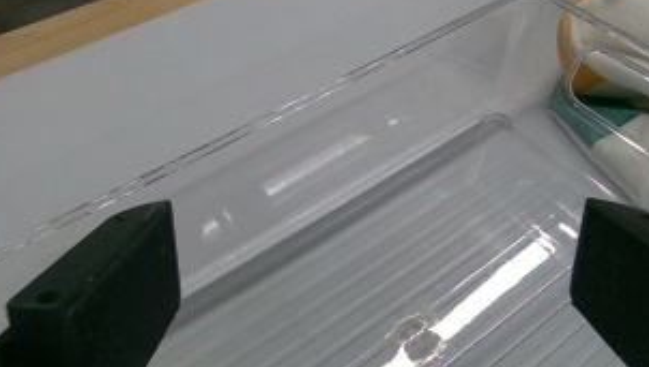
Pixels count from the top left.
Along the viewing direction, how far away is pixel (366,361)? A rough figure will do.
0.19 m
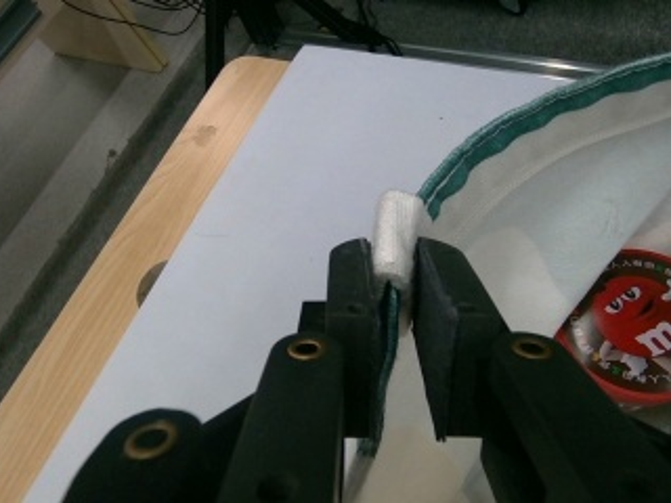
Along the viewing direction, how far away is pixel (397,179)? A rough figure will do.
0.33 m
